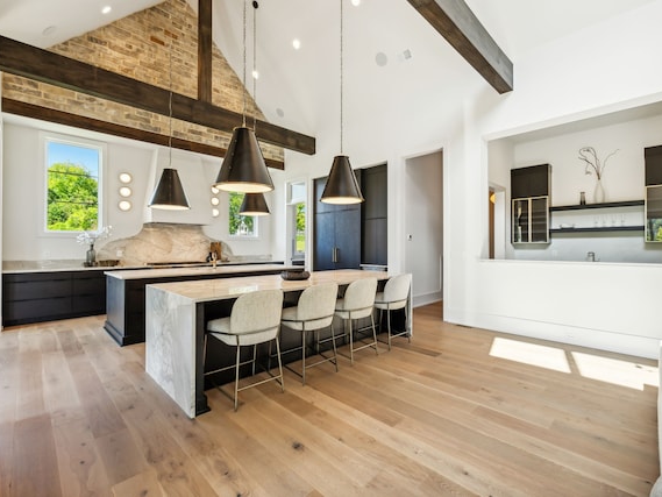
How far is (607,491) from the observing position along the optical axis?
1.56 meters

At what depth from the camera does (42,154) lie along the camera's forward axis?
5640mm

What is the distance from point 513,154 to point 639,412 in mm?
4961

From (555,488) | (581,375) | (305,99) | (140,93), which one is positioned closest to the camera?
(555,488)

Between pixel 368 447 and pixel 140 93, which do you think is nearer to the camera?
pixel 368 447

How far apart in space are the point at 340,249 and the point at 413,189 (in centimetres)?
190

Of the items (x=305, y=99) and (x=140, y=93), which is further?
(x=305, y=99)

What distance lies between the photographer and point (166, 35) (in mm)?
6475

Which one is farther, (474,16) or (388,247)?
(388,247)

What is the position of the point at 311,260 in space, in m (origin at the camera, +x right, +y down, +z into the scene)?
(-0.44, 0.27, 7.44)

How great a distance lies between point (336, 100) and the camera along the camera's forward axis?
6.35 metres

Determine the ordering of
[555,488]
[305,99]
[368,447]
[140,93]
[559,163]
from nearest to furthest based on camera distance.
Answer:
1. [555,488]
2. [368,447]
3. [140,93]
4. [559,163]
5. [305,99]

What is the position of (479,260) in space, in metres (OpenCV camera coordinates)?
(2.13, 0.17, 4.63)

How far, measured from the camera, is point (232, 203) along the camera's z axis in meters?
8.13

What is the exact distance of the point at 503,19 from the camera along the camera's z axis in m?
3.89

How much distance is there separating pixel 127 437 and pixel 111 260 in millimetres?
5169

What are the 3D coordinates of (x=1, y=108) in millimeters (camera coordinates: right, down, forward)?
(-4633, -1966, 4760)

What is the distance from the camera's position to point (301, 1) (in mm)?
5102

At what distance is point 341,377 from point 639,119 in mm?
5755

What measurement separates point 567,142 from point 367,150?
3.41 metres

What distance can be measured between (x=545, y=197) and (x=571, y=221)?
1.99 ft

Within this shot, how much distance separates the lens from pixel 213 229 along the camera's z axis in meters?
7.79

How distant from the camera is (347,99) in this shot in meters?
6.17
